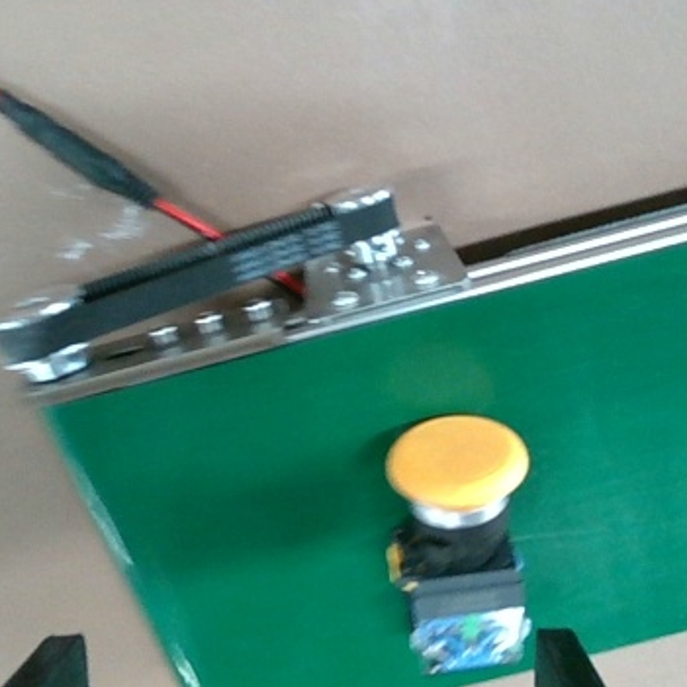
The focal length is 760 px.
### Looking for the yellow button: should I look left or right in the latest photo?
Right

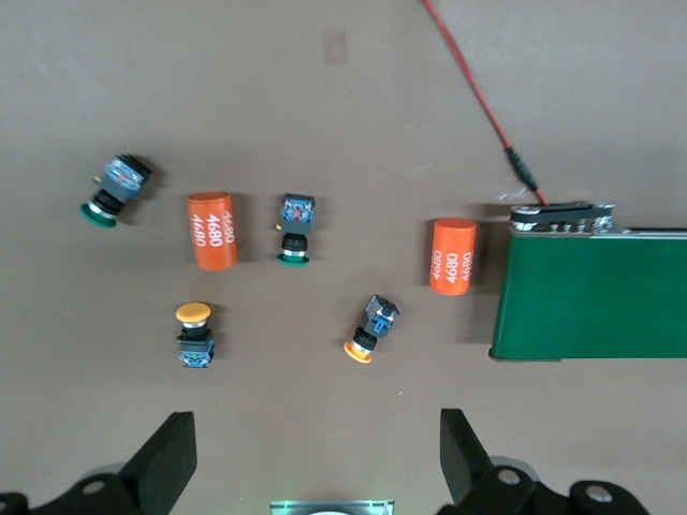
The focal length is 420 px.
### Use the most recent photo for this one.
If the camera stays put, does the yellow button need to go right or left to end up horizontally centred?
Right

